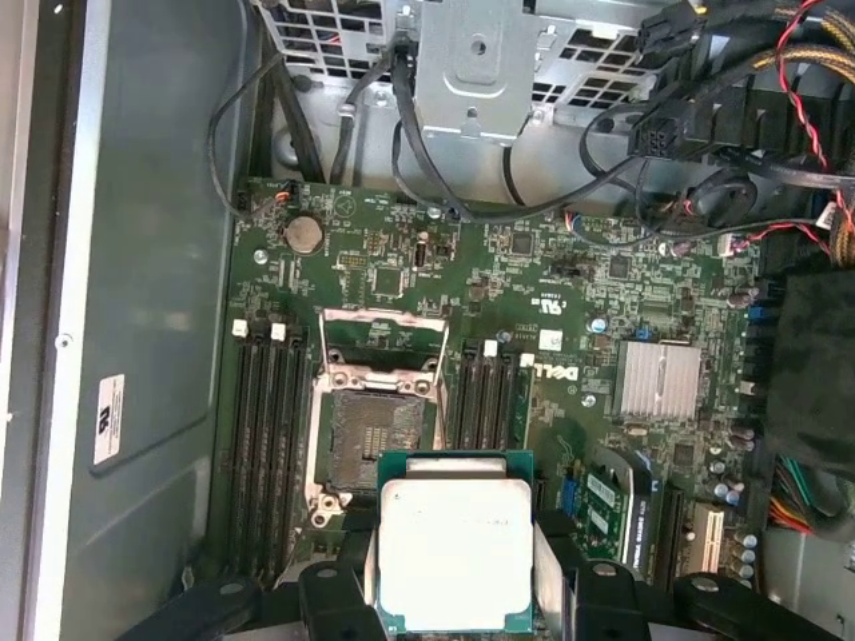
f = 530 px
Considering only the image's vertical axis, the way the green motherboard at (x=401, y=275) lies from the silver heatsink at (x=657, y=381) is up.
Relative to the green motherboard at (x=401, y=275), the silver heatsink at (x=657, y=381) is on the right in the image.
